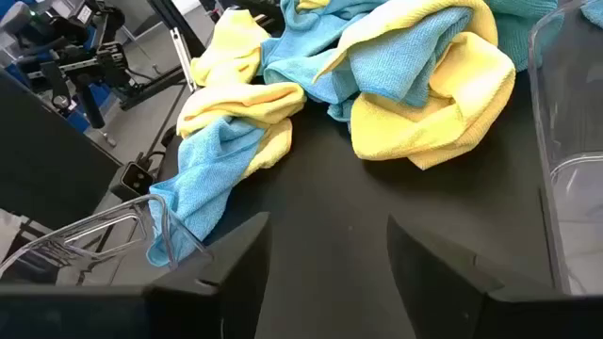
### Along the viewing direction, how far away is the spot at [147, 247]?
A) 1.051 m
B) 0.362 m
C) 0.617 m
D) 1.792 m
B)

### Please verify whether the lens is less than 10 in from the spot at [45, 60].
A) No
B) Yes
A)

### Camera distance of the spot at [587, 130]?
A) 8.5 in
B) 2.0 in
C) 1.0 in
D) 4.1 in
A)

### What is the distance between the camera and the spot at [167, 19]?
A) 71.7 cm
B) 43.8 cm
A)

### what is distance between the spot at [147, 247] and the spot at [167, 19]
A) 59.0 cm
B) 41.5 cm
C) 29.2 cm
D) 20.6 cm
A)

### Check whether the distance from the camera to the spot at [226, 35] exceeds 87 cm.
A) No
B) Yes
A)

